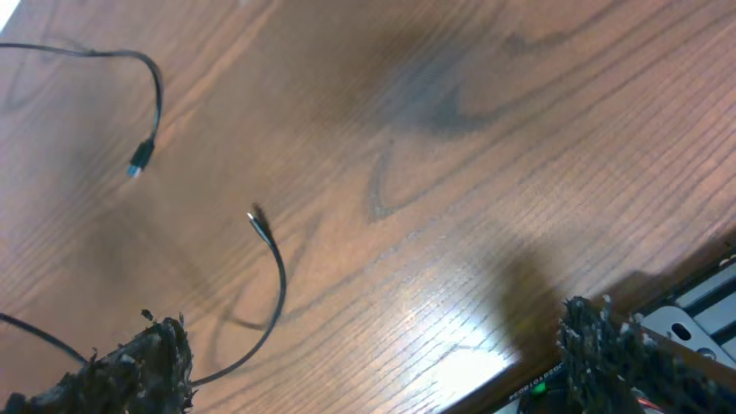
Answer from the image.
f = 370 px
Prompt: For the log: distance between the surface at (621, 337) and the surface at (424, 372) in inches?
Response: 10.1in.

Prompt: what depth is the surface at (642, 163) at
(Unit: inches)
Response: 10.1in.

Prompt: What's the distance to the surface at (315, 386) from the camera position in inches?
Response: 13.3in.

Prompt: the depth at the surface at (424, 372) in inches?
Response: 12.0in.

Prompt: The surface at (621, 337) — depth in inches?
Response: 2.9in.

